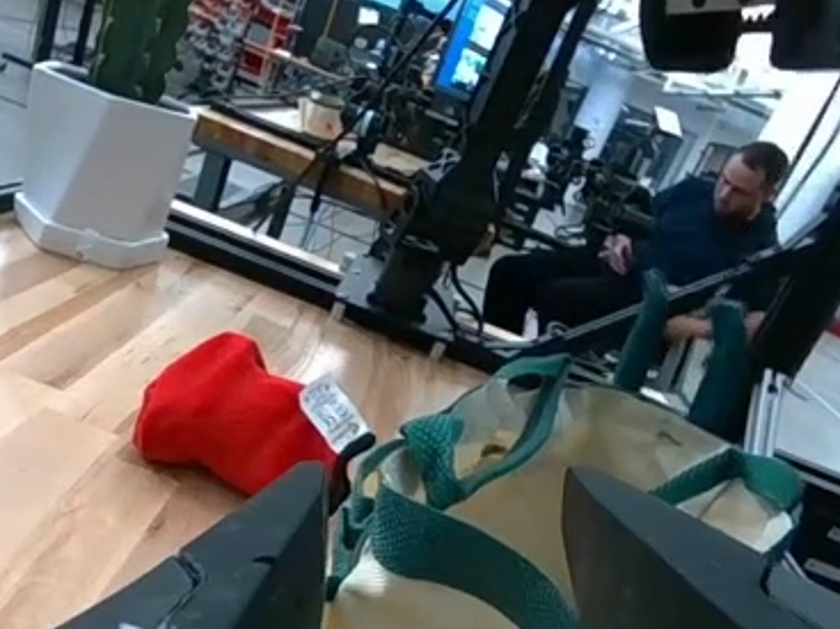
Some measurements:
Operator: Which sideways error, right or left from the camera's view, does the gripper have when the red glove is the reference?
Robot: Right
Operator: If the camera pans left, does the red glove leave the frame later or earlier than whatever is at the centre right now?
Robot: Later
